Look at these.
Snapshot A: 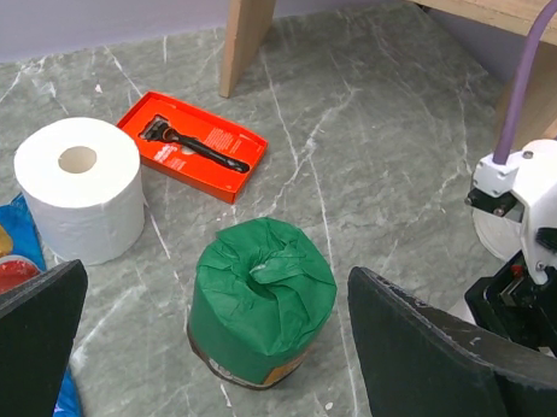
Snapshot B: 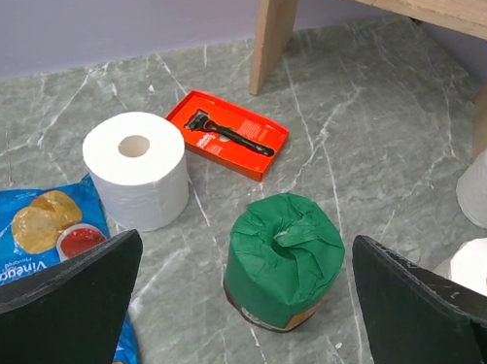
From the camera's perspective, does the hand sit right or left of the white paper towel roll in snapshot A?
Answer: right
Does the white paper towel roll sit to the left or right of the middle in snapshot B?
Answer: left
